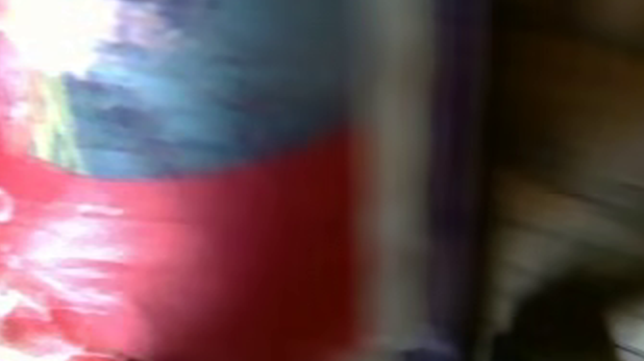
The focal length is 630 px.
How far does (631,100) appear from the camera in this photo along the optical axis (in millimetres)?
77

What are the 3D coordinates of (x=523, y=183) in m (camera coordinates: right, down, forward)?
(0.028, 0.000, 0.088)

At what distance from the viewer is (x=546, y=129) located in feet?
0.28

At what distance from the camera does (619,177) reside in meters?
0.08

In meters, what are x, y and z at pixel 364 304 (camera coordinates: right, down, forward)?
(0.005, 0.015, 0.075)

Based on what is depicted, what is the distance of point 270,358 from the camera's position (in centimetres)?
7.2

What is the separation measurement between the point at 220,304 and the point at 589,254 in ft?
0.17

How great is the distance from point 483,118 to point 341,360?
39 mm

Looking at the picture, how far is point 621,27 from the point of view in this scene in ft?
0.25

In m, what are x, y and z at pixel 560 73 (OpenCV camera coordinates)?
(0.031, -0.014, 0.082)

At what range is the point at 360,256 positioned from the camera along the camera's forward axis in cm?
7.3

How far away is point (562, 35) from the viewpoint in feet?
0.26

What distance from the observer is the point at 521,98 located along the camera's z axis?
85mm

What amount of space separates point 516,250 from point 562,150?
16mm

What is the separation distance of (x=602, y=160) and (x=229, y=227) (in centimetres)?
4.9

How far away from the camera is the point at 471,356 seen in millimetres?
100
